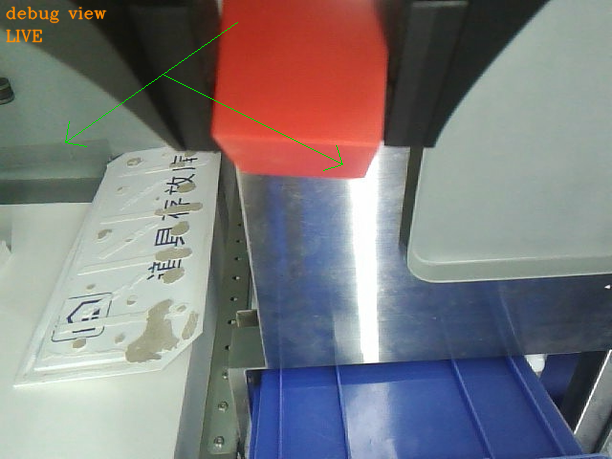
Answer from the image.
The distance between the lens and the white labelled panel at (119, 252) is 0.98 meters.
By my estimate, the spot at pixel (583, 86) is 0.33 meters from the camera.
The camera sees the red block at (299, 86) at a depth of 0.08 meters.
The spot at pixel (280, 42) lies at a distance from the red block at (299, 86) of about 0.01 meters.
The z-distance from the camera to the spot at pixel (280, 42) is 0.09 meters.
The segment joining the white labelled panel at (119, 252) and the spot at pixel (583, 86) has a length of 0.88 meters.
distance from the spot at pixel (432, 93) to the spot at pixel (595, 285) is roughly 0.46 meters
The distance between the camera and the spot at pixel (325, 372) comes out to 0.54 meters.
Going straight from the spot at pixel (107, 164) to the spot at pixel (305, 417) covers 1.02 meters.
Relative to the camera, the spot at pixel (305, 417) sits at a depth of 0.50 meters.
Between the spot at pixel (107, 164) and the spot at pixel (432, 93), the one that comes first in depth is the spot at pixel (432, 93).
